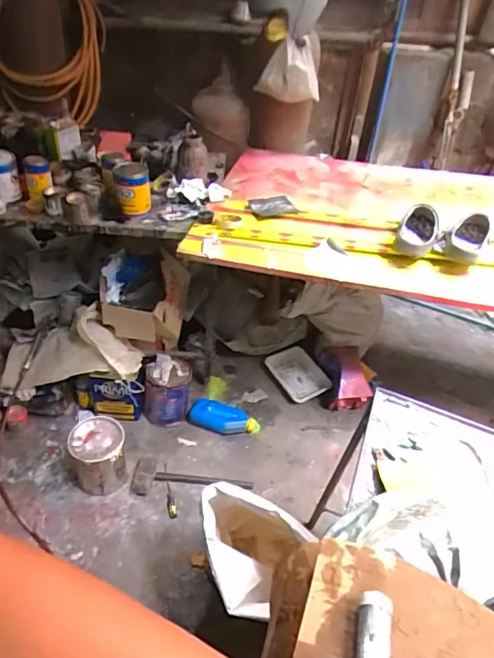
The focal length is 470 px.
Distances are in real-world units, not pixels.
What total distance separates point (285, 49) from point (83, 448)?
134.9 centimetres

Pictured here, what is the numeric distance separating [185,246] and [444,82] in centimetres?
124.6

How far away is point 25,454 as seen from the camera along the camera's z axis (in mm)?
1654

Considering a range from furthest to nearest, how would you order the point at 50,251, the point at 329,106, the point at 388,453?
the point at 50,251 > the point at 329,106 > the point at 388,453

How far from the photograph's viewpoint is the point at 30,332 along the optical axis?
180.0cm

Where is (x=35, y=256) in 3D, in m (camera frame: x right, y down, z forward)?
(-0.933, -0.320, 2.060)

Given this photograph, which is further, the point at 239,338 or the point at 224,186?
the point at 239,338

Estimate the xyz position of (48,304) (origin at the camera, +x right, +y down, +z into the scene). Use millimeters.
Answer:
(-816, -102, 1923)

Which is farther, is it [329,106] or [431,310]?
[431,310]

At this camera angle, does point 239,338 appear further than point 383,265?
Yes

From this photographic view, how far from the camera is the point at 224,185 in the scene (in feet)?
5.245

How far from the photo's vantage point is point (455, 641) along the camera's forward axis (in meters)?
0.479

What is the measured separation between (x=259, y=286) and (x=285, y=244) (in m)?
0.457

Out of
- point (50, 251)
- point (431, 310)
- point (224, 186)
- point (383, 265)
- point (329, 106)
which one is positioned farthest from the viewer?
point (431, 310)

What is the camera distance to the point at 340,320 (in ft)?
6.508

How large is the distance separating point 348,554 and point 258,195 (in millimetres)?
1288

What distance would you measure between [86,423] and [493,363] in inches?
73.93

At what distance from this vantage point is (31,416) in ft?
5.746

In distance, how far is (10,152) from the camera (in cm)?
137.3

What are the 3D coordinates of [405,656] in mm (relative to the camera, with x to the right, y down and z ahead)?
(154, 319, 455)

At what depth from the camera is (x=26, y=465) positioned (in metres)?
1.629

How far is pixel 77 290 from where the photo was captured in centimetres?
184.9

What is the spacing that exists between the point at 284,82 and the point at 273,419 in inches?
47.87
